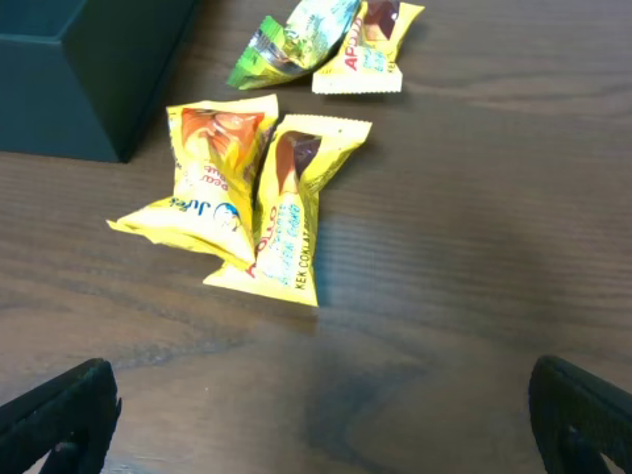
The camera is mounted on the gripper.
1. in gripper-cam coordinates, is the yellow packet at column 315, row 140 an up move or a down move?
Up.
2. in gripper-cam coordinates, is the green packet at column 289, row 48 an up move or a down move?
Up.
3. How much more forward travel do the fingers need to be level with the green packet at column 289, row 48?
21.0 centimeters.
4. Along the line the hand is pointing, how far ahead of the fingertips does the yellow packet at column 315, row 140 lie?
14.9 centimeters.
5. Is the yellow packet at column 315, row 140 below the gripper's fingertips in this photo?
No.
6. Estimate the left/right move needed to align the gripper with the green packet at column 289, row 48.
Left by 1.8 centimeters.
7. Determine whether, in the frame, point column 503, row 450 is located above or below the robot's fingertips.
Below.
